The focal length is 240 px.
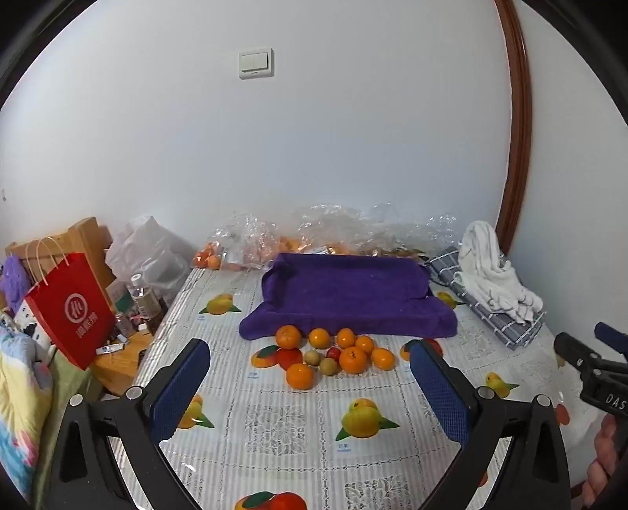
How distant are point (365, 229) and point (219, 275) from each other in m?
0.38

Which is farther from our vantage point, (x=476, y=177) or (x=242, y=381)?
(x=476, y=177)

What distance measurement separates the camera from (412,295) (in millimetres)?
485

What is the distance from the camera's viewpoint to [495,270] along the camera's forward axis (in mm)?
417

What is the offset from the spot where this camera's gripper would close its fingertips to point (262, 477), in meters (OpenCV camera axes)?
(-0.057, 0.207, 0.074)

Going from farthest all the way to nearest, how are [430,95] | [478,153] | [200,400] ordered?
[478,153] > [430,95] > [200,400]

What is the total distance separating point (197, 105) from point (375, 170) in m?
0.51

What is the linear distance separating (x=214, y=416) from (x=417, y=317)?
363mm

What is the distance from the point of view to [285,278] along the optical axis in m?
0.53

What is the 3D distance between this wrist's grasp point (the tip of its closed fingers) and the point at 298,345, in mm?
265

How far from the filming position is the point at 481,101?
1.423 ft

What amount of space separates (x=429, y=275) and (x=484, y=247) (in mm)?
159

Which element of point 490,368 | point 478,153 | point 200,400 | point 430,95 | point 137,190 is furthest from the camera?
point 137,190

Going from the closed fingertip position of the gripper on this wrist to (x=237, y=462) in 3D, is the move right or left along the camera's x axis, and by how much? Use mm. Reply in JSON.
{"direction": "left", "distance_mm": 89}

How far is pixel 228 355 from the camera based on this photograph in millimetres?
365

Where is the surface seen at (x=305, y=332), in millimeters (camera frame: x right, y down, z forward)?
(-9, 101, 400)

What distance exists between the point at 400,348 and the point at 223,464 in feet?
1.08

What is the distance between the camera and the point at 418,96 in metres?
0.46

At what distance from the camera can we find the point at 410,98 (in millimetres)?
465

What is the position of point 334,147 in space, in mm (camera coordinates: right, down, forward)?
(60, -316, 549)

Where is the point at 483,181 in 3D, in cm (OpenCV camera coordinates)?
(54.1, -28.4, 57.2)

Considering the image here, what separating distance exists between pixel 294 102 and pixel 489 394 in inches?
25.13

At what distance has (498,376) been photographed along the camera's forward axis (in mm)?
301

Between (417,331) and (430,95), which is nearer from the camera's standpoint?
(417,331)

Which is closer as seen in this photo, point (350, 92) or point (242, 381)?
point (242, 381)

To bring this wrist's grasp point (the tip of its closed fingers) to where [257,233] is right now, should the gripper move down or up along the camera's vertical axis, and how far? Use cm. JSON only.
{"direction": "up", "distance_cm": 13.0}

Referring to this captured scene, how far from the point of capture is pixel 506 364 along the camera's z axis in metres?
0.32
